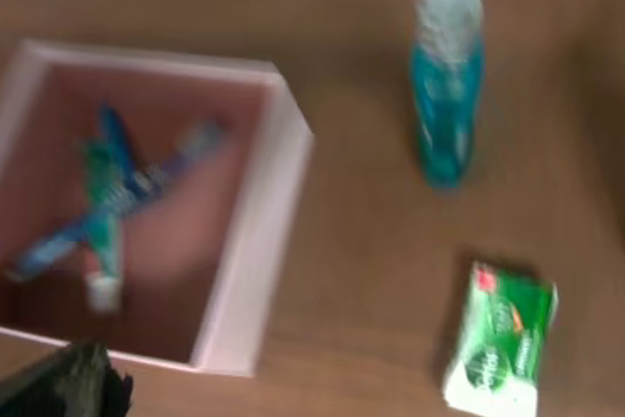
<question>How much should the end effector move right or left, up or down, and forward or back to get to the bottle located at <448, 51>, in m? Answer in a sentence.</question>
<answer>The move that takes the tool tip to the bottle located at <448, 51>, in its own frame, is 0.037 meters to the right, 0.008 meters up and 0.208 meters forward.</answer>
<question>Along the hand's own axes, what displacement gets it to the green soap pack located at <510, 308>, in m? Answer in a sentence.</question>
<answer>Move 0.086 meters to the right, 0.155 meters down and 0.207 meters forward.</answer>
